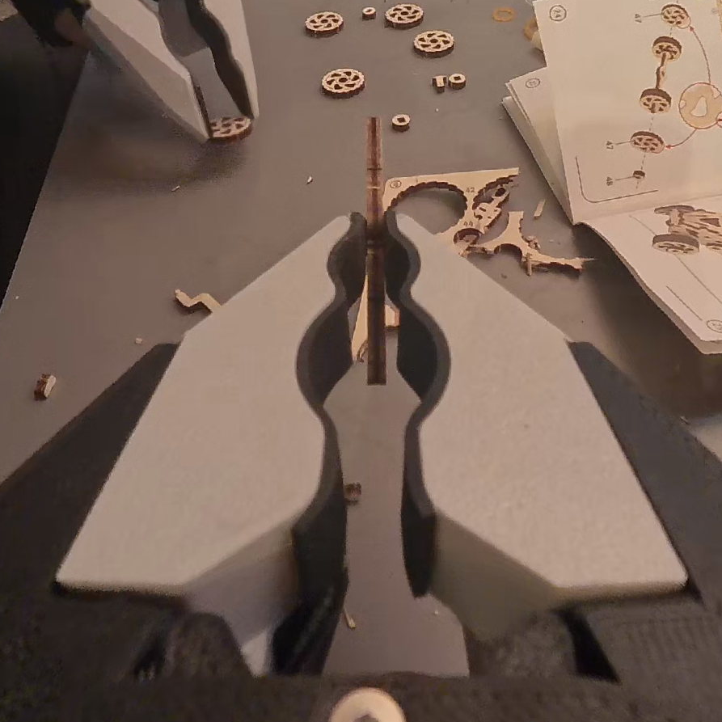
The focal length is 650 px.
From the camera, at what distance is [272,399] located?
0.284 feet

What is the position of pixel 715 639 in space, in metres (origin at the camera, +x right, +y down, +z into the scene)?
(0.032, 0.025, 0.062)

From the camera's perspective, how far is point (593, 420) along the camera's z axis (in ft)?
0.273

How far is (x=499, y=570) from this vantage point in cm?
6.9

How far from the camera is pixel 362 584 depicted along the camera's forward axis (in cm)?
18.3

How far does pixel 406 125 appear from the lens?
29.0cm

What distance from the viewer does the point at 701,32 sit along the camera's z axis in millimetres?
235

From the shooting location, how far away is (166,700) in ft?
0.181

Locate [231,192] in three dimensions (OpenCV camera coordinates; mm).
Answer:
(-56, -76, 279)

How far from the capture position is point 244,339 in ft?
0.314

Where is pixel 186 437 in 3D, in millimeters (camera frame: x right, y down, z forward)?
(-21, 8, 81)

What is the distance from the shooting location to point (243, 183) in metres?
0.281
